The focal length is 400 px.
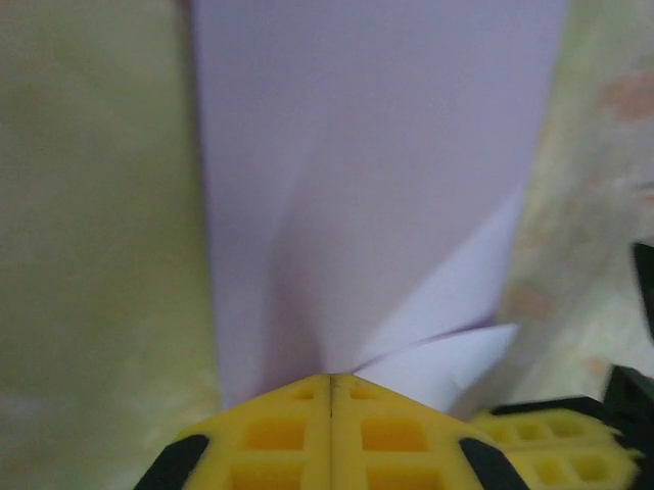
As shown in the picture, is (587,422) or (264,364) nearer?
(264,364)

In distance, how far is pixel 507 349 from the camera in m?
0.163

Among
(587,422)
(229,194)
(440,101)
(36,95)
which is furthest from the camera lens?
(587,422)

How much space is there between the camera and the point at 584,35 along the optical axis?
5.29 inches

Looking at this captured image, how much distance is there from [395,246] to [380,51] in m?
0.045

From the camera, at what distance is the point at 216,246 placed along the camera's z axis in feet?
0.237

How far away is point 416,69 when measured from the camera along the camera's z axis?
91 millimetres

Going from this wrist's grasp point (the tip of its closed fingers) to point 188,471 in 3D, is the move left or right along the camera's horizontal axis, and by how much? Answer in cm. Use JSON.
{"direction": "left", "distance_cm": 2.0}

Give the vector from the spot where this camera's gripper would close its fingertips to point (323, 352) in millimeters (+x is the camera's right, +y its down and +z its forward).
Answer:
(-2, -4, 0)

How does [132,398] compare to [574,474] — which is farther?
[574,474]

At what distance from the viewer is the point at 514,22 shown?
109 mm

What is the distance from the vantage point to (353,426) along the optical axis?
0.222 ft

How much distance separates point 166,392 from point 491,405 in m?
0.142

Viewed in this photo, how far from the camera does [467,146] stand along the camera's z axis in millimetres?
110

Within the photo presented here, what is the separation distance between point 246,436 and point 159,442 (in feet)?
0.066

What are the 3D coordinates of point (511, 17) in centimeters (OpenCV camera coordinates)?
(5.0, -6.2, 10.8)

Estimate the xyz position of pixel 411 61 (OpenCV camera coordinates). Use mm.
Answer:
(19, -41, 89)

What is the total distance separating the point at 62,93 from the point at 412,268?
8.5 centimetres

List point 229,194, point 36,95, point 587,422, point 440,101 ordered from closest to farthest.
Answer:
point 36,95, point 229,194, point 440,101, point 587,422

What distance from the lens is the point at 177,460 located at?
0.058 metres

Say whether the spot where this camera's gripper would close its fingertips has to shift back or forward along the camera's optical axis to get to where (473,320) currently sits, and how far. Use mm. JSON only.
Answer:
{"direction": "forward", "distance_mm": 43}

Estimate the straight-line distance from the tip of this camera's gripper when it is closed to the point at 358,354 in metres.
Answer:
0.011

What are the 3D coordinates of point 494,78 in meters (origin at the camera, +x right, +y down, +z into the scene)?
(0.046, -0.046, 0.110)

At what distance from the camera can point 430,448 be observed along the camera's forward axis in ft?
0.202

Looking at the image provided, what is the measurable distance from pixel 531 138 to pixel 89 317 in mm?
133

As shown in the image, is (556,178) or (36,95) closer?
(36,95)
